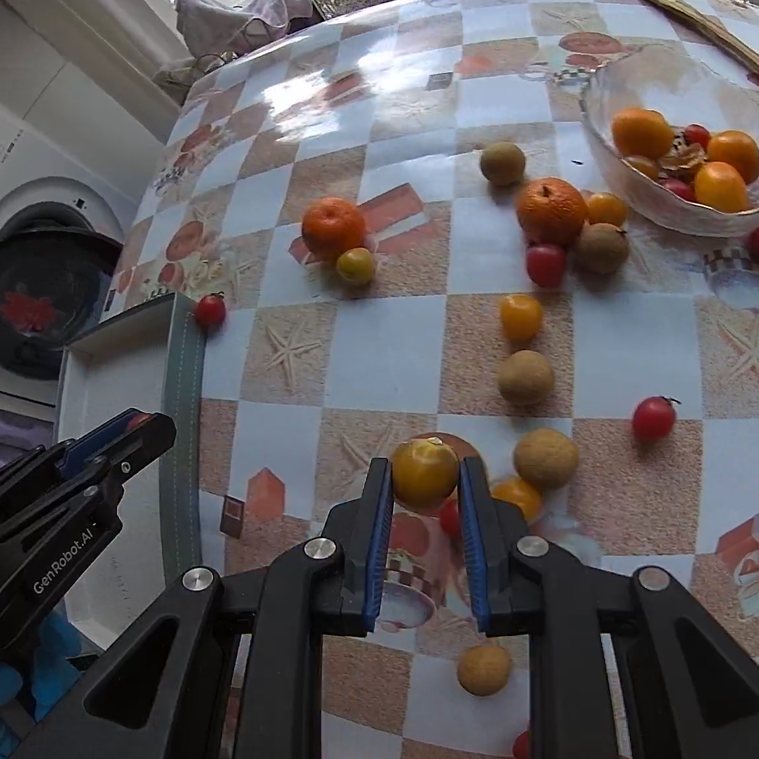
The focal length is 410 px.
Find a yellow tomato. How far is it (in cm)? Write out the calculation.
Pixel: (356, 266)
Opposite edges: (344, 252), (371, 282)
Span in the image = sqrt((371 - 344)^2 + (282 - 252)^2) = 40 px
Actual span ≈ 2.3 cm
Distance from the camera = focal length * actual span / span in the image = 410 * 2.3 / 40 = 23.6 cm
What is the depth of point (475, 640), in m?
0.164
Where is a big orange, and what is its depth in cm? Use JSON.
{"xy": [552, 211], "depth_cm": 17.6}
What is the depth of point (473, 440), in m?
0.190
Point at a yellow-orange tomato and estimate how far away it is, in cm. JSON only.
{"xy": [425, 471], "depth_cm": 10.7}
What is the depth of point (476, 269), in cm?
21.1
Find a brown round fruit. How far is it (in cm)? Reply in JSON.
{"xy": [544, 459], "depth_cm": 15.6}
